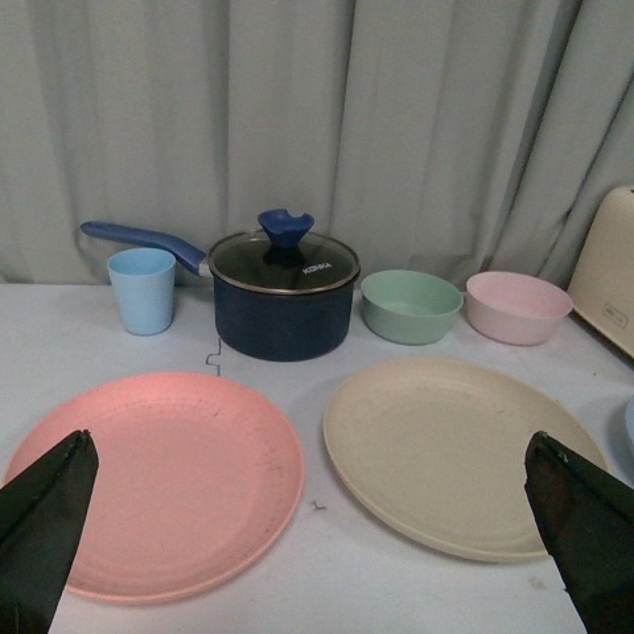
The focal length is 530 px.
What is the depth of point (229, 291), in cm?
54.6
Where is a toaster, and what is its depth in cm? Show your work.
Pixel: (620, 289)
Edges: (621, 188), (621, 349)
Apparent size = 349 − 188 = 161 px
Actual size ≈ 18.4 cm
Distance from the camera = focal length × actual size / apparent size = 530 × 18.4 / 161 = 60.6 cm
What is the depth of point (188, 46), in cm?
53.1
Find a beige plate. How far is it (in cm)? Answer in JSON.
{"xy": [427, 435], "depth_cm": 46.9}
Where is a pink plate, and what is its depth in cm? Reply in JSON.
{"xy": [197, 488], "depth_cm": 41.4}
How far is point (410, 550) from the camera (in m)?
0.37
